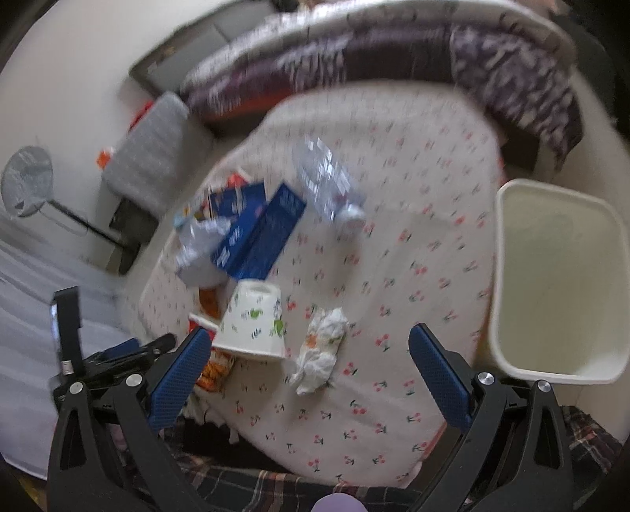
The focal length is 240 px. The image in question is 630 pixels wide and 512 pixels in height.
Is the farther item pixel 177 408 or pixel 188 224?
pixel 188 224

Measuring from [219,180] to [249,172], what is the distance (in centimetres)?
10.1

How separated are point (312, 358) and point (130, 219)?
1404 mm

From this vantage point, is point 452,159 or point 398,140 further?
point 398,140

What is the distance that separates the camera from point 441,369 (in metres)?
0.07

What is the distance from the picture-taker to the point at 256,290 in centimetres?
25.2

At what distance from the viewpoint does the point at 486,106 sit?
320 millimetres

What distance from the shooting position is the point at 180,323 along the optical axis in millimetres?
376

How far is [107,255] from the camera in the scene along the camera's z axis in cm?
139.8

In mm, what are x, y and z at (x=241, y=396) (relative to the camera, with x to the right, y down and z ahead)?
(-87, 170, 263)

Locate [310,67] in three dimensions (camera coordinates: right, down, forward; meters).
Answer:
(0.000, -0.548, 0.526)

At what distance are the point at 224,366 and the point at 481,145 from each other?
44.9 centimetres

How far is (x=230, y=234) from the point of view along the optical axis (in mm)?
308

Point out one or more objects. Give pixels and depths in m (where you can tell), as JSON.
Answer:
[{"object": "clear plastic bottle", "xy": [328, 184]}, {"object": "cream bin", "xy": [558, 284]}, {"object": "crumpled tissue", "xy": [321, 350], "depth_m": 0.217}, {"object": "upturned paper cup", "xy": [252, 322], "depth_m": 0.227}, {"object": "cherry-print cloth", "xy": [414, 275], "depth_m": 0.232}, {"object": "blue box", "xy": [259, 236], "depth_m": 0.308}]

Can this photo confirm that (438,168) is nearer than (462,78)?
Yes

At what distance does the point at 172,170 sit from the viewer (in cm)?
121.6

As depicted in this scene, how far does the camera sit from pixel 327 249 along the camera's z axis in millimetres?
298
